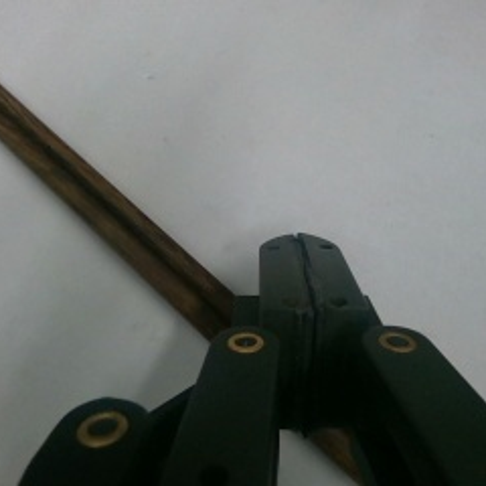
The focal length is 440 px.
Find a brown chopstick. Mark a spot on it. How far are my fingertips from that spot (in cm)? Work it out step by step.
Where the fingertips would meet: pixel (292, 271), depth: about 11.4 cm
Brown chopstick: pixel (191, 288), depth: about 11.9 cm
Ahead = object depth - fingertip depth = 11.9 - 11.4 = 0.5 cm
Right of the fingertips: about -2.7 cm
Down from the fingertips: about 0.5 cm
Total distance = sqrt(ahead^2 + right^2 + down^2) = sqrt(0.5^2 + (-2.7)^2 + 0.5^2) = 2.8 cm
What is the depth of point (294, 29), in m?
0.150
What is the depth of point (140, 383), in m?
0.110
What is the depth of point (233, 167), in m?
0.131
